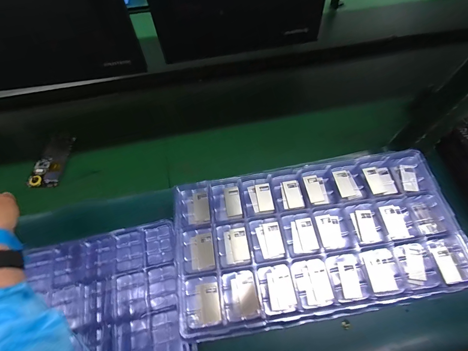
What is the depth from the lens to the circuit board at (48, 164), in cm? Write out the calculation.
Opposite edges: (63, 134), (40, 187)
Actual span parallel to the image plane ≈ 12.4 cm
Apparent span = sqrt((63 - 40)^2 + (187 - 134)^2) = 58 px
Focal length ≈ 250 px
Distance from the camera = focal length * actual span / apparent span = 250 * 12.4 / 58 = 53.4 cm
